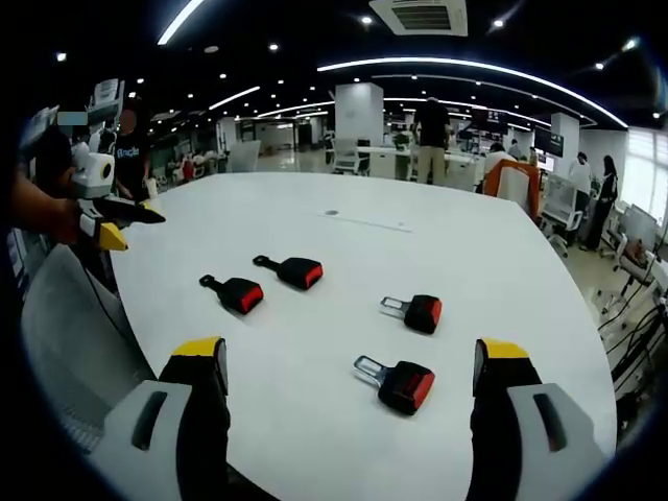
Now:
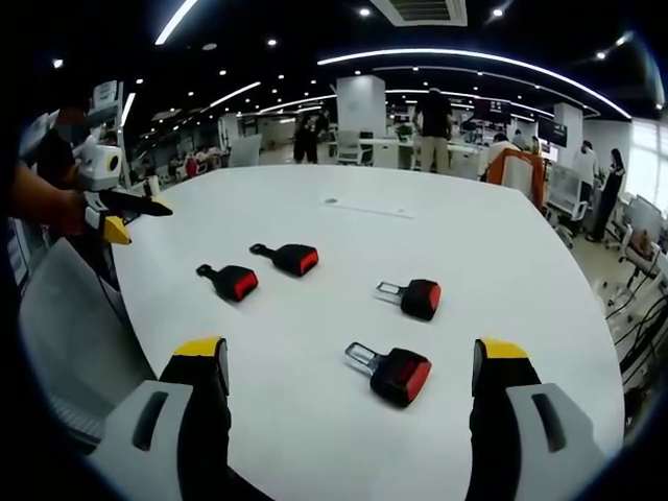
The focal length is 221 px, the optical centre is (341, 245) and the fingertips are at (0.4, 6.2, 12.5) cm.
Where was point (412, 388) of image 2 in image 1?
[418, 398]
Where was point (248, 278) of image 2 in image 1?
[254, 291]
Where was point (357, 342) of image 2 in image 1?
[365, 356]
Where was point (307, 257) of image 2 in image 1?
[312, 271]
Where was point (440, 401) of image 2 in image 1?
[443, 409]
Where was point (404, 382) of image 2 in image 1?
[411, 392]
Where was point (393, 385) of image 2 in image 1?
[400, 396]
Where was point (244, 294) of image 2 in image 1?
[250, 307]
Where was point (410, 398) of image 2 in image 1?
[416, 406]
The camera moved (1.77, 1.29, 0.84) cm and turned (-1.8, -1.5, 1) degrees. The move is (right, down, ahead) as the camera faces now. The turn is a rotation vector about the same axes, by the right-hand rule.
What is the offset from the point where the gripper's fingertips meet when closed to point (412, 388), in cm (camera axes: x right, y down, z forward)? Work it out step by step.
Match in image 1: (418, 398)
Lens distortion: too large to triangulate
Estimated depth ≈ 16.0 cm
Right of the camera ≈ 6.4 cm
Down from the camera ≈ 12.9 cm
From the fingertips = (right, down, depth) - fingertips = (6.4, 12.9, 16.0) - (0.4, 6.2, 12.5) = (6.0, 6.7, 3.5) cm
If I closed now, would that point be between the fingertips? no
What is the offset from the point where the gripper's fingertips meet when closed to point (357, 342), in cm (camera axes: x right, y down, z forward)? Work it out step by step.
Match in image 1: (365, 356)
Lens distortion: too large to triangulate
Estimated depth ≈ 22.9 cm
Right of the camera ≈ 1.8 cm
Down from the camera ≈ 10.9 cm
From the fingertips = (right, down, depth) - fingertips = (1.8, 10.9, 22.9) - (0.4, 6.2, 12.5) = (1.4, 4.7, 10.4) cm
If I closed now, would that point be between the fingertips? no
